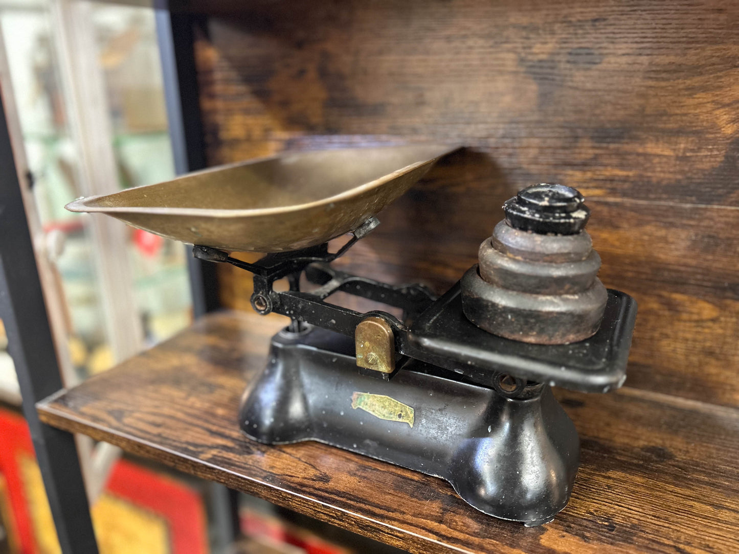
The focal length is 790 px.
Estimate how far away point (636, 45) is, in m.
0.592
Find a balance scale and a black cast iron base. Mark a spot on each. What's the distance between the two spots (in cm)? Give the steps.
Balance scale: pixel (421, 356), depth ~ 51.5 cm
Black cast iron base: pixel (419, 424), depth ~ 55.0 cm
Difference in the image plane ~ 5.1 cm
Depth difference = 55.0 - 51.5 = 3.5 cm
Distance = sqrt(difference in the image plane**2 + depth difference**2) = sqrt(5.1**2 + 3.5**2) = 6.2 cm
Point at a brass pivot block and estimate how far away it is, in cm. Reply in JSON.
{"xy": [375, 345], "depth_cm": 52.0}
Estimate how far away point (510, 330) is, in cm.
48.1
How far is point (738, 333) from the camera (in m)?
0.621
